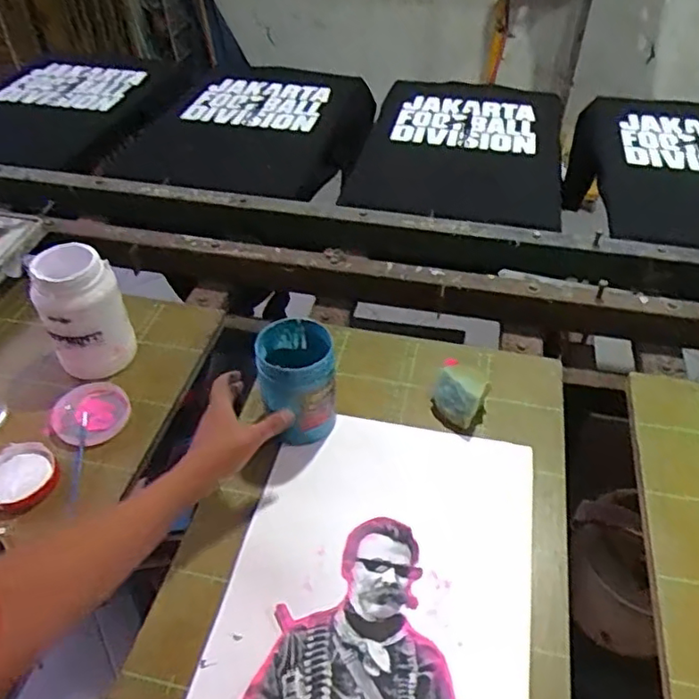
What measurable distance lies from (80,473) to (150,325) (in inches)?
9.86

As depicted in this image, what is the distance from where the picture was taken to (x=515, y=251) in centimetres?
100.4

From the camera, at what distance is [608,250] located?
0.968m

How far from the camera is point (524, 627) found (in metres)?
0.597

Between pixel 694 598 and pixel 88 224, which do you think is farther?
pixel 88 224

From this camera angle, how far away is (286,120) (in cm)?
137.9

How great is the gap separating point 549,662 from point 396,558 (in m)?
0.169

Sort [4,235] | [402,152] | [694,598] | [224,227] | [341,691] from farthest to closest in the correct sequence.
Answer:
[402,152], [224,227], [4,235], [694,598], [341,691]

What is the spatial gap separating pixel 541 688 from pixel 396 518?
0.207 metres

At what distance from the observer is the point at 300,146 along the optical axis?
1.381 metres

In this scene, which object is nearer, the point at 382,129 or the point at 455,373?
the point at 455,373

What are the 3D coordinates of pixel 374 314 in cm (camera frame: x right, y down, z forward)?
(3.8, -5.5, 96.1)

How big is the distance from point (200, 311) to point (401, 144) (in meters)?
0.625

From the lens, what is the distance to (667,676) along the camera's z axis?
1.853 ft

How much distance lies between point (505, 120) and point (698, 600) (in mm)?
1064

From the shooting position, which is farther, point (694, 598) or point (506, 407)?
point (506, 407)

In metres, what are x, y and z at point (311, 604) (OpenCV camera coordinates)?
(-0.037, 0.248, 0.607)

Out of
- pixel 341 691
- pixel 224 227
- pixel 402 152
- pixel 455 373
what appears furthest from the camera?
pixel 402 152

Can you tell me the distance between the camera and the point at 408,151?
4.310ft

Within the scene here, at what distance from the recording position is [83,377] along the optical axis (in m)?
0.808

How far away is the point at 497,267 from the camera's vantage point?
1018 mm

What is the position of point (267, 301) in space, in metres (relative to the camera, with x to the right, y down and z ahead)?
(-0.129, -0.075, 0.968)

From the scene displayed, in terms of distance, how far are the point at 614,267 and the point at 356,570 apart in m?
0.646
